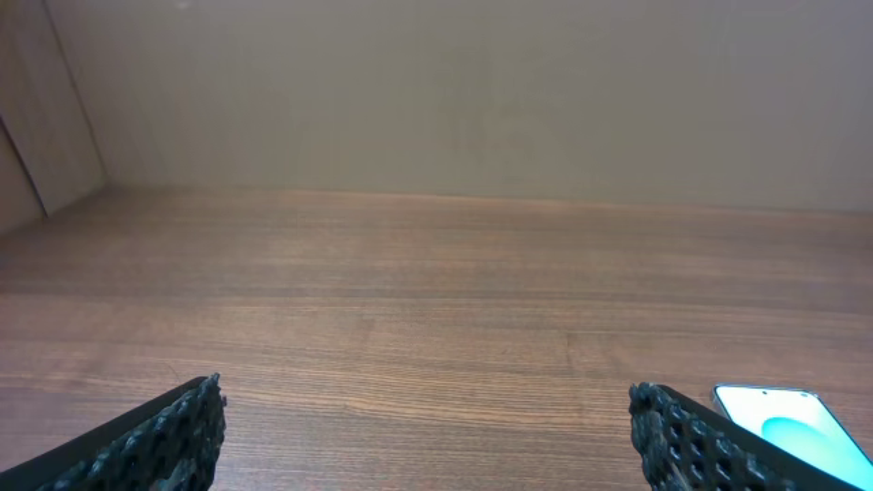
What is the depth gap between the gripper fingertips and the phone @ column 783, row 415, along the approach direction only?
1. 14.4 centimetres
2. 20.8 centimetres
1
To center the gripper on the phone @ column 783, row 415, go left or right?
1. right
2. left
1
